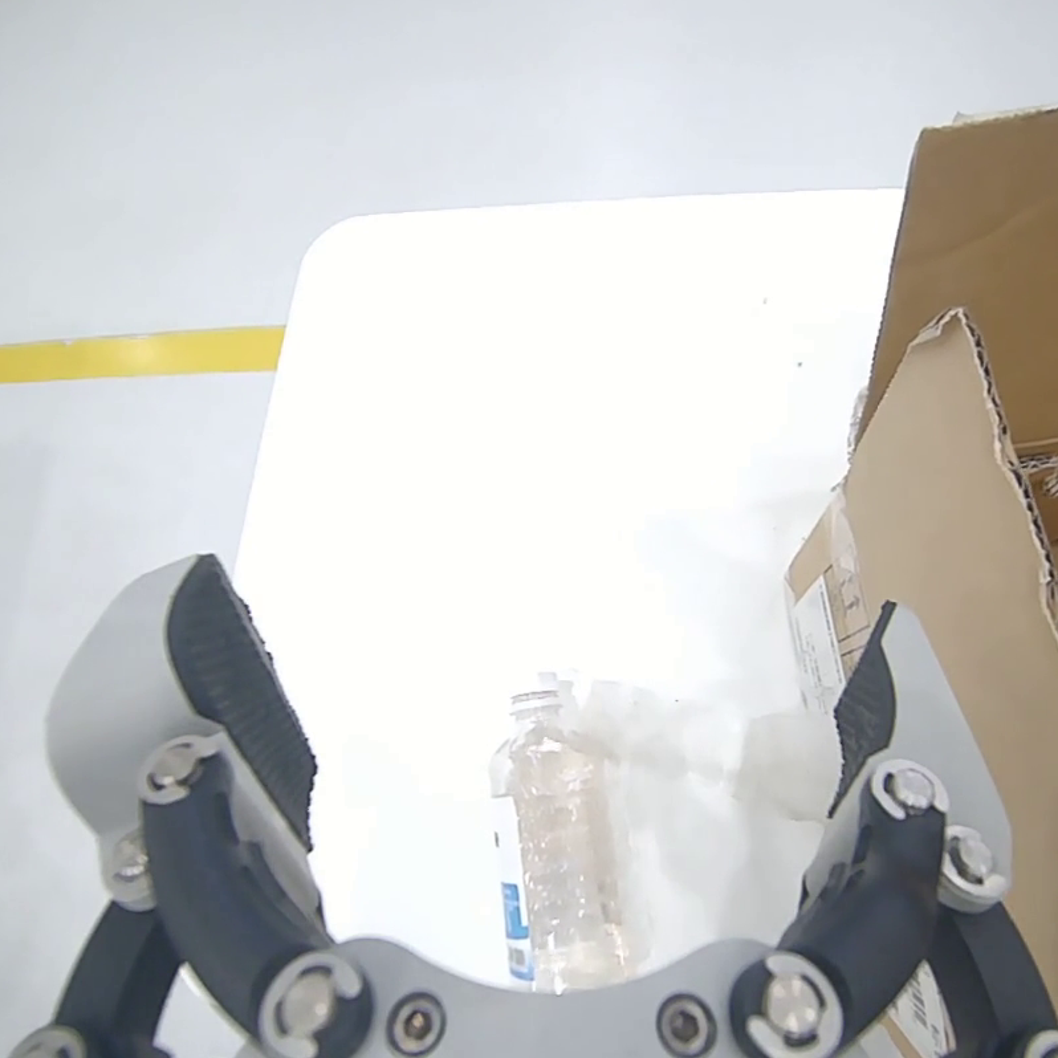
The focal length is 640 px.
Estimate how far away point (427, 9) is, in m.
1.388
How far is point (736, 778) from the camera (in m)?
0.373
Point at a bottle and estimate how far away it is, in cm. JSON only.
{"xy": [548, 769], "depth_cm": 39.0}
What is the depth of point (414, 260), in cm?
49.4
